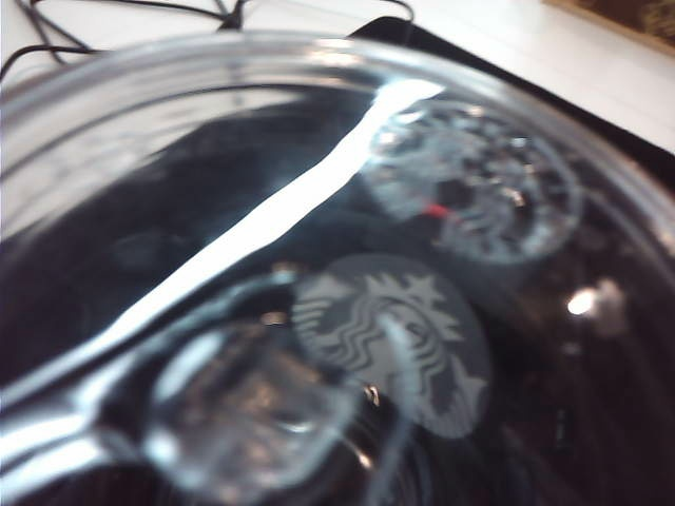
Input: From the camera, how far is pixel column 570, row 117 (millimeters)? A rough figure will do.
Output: 298 millimetres
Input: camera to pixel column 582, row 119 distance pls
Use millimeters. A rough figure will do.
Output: 299 millimetres
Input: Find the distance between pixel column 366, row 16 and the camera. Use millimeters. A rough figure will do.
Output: 342 millimetres
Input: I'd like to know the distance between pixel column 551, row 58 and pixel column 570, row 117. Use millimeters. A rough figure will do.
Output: 77 millimetres
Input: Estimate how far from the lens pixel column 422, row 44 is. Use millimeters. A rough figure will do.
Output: 323 millimetres
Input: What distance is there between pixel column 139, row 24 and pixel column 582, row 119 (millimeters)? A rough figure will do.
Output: 277 millimetres
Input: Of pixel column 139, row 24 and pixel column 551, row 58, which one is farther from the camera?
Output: pixel column 551, row 58
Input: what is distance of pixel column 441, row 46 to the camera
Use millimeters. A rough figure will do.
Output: 325 millimetres
